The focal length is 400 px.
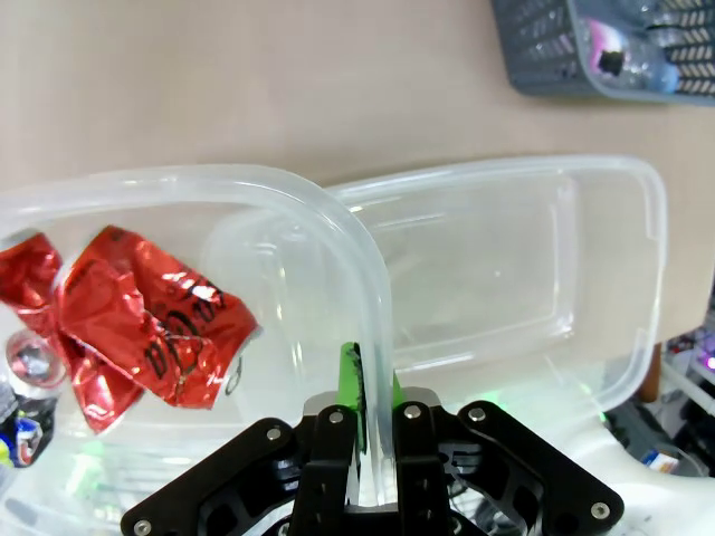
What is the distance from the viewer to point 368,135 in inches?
11.76

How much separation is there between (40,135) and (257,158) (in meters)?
0.213

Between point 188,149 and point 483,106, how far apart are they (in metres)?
0.237

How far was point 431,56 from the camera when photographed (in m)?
0.282

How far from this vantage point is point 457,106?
0.296 meters

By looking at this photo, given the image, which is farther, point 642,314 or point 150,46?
point 642,314

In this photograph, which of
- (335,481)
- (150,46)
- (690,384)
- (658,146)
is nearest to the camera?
(335,481)

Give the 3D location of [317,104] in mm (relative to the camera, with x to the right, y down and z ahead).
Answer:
(-31, -130, 288)

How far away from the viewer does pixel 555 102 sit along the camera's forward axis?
0.298 metres

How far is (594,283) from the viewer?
35.6 centimetres

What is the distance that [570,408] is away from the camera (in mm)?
401

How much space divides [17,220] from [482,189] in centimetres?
42.3

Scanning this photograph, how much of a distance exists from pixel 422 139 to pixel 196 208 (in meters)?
0.182

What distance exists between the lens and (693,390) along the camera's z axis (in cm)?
122.4

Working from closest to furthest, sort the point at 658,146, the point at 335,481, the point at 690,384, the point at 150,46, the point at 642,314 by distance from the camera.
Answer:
the point at 335,481 → the point at 150,46 → the point at 658,146 → the point at 642,314 → the point at 690,384

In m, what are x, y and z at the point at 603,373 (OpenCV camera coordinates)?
(0.279, 0.111, 0.394)

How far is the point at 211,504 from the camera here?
3.12 inches

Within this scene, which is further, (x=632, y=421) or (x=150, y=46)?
(x=632, y=421)

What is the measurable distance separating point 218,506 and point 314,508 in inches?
0.99

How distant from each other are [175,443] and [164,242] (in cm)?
21.1

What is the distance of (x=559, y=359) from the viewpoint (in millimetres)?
379

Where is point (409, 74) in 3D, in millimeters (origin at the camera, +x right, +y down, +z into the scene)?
(39, -156, 286)
